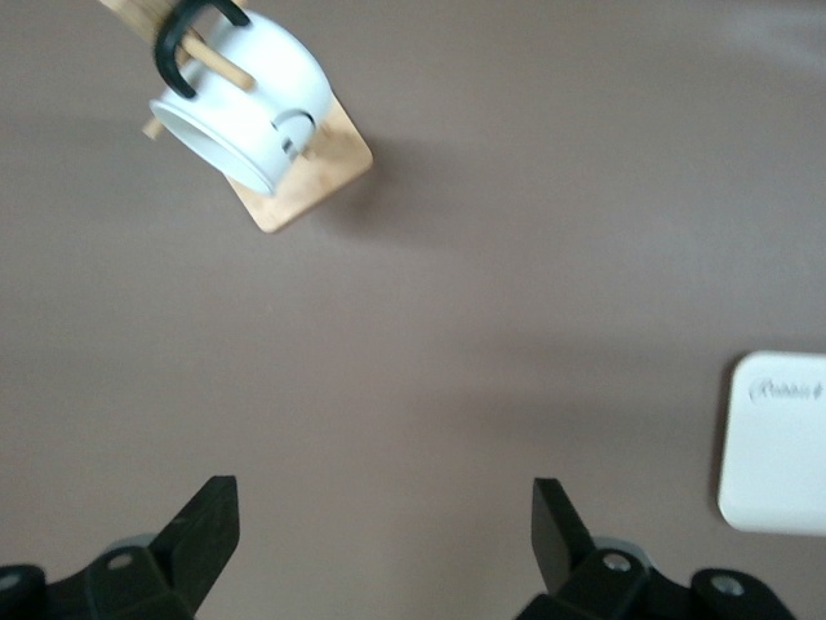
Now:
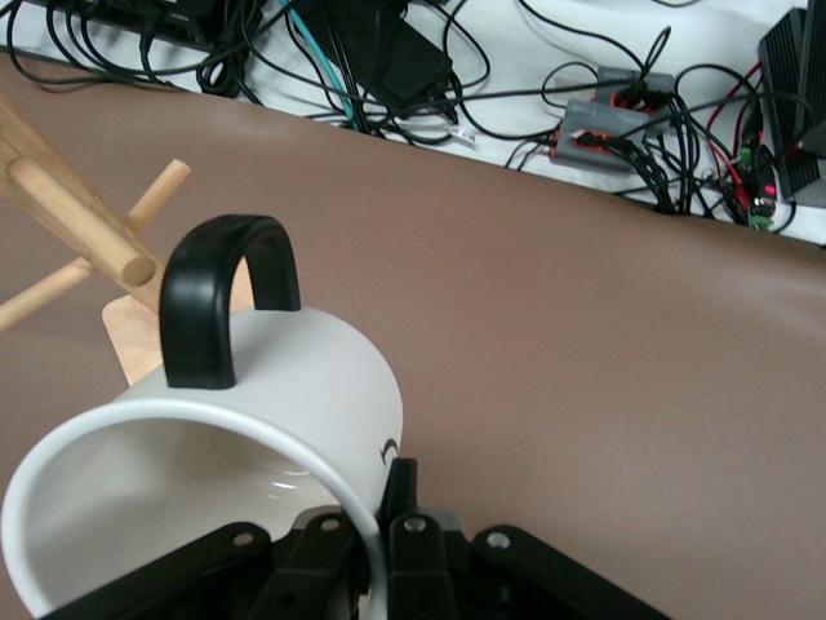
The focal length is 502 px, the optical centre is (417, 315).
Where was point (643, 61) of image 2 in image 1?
out of view
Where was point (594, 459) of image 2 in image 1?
[589, 201]
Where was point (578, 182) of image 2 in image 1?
out of view
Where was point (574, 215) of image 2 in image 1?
out of view
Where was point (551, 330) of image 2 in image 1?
[554, 94]
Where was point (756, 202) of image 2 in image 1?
out of view
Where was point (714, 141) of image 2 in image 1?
out of view
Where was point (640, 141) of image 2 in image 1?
out of view
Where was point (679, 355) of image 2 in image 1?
[672, 105]
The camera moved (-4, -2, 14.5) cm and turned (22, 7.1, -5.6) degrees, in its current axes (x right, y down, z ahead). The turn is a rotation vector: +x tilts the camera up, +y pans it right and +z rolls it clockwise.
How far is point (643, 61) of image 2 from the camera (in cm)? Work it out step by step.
Match in image 1: out of view, so can't triangulate
Estimated depth ≈ 63.3 cm
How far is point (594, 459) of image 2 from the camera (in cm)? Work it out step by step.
Match in image 1: (589, 201)
Lens distortion: small
Without the rotation = (589, 201) rotated by (-22, -7.1, 5.6) degrees = (521, 411)
Shift in x = 521 − 594 = -73 px
Pixels from centre = 521 − 417 = 104 px
Depth = (focal length × move right − pixels from centre × move ahead) ÷ shift = (502 × (-4) − 104 × 14.5) ÷ (-73) = (-2008 − 1508) ÷ (-73) = -3516 ÷ (-73) = 48.2 cm
